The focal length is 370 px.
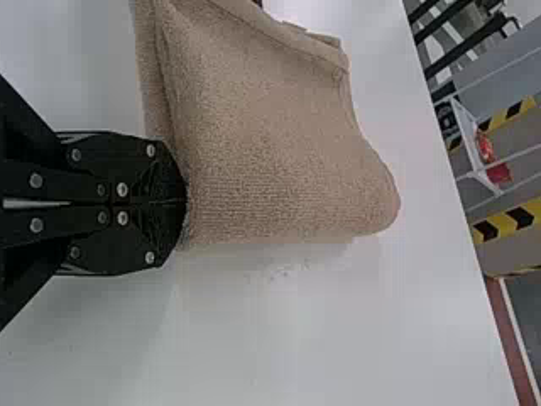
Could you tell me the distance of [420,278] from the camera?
0.345m

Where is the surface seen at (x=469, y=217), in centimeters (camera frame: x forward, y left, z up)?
(201.3, -115.1, -8.4)

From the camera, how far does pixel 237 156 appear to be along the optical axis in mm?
223

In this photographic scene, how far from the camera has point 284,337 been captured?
0.229 meters

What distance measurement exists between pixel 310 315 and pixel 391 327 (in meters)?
0.087

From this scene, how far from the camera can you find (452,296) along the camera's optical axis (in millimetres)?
366

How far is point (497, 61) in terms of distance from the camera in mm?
2211

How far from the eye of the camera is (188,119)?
8.64 inches

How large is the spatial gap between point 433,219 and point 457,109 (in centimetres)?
181.2

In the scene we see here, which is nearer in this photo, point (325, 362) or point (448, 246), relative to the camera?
point (325, 362)

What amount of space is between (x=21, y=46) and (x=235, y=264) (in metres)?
0.170

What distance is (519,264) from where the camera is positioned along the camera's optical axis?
2.243 metres

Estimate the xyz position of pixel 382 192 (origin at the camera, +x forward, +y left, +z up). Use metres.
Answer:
(0.300, -0.095, 0.009)

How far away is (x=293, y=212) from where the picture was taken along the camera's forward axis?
238 mm

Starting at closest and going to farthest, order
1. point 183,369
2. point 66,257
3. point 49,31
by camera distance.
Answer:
point 66,257 < point 183,369 < point 49,31

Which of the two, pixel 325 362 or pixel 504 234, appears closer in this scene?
pixel 325 362

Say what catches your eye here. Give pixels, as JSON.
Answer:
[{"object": "towel", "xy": [284, 159]}]

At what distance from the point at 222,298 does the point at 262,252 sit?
0.045 metres
